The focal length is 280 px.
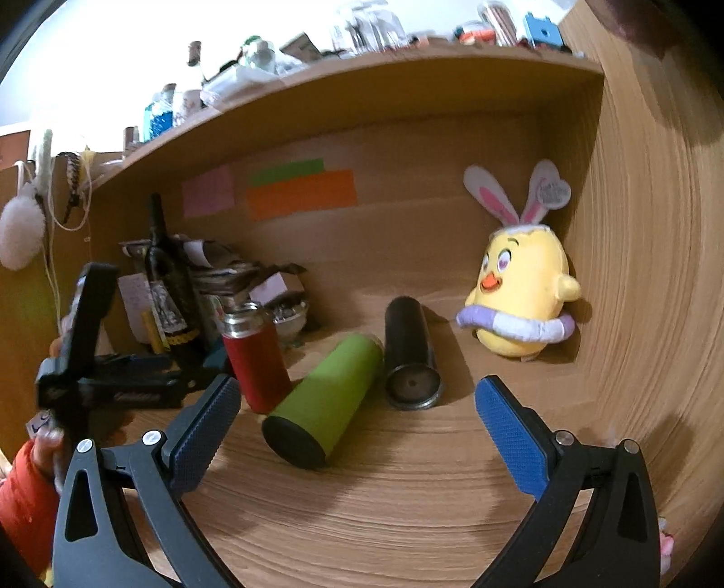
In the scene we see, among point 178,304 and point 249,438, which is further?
point 178,304

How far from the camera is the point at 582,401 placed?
0.755 feet

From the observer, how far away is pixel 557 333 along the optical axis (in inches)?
10.05

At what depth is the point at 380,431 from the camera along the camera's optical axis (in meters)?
0.267

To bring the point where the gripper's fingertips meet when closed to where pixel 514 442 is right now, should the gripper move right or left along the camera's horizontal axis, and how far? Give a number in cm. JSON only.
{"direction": "right", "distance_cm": 5.2}

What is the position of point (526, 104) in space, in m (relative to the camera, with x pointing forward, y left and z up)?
(0.261, -0.238, 0.273)

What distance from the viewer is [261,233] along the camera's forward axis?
1.667 feet

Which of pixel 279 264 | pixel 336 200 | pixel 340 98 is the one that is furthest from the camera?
pixel 279 264

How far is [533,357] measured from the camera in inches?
12.57

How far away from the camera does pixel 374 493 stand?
0.196 metres

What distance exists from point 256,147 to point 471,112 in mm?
360

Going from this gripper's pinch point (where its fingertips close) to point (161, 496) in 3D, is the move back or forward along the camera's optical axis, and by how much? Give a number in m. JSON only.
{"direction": "back", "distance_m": 0.088}

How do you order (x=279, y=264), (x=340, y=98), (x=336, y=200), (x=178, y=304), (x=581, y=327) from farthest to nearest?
1. (x=279, y=264)
2. (x=336, y=200)
3. (x=178, y=304)
4. (x=581, y=327)
5. (x=340, y=98)

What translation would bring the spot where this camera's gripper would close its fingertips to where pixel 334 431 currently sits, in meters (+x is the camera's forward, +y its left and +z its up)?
(0.098, 0.020, -0.080)

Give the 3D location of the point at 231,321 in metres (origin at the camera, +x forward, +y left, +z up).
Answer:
(0.280, 0.134, -0.023)

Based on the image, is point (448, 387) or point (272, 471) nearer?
point (272, 471)

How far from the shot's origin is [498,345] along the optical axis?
0.320 m

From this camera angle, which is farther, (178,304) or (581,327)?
(178,304)

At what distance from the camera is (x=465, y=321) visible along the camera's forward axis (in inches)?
13.71

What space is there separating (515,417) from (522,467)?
1.8 centimetres

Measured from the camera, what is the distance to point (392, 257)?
0.470 metres

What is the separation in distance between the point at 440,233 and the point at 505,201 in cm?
12.2

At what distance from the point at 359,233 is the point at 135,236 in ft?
1.606

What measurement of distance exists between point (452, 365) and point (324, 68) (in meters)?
0.383

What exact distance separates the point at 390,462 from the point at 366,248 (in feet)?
1.131

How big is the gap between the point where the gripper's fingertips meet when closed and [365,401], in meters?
0.206

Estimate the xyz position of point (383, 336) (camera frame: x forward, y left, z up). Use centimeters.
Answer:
(46.6, -4.6, -6.1)
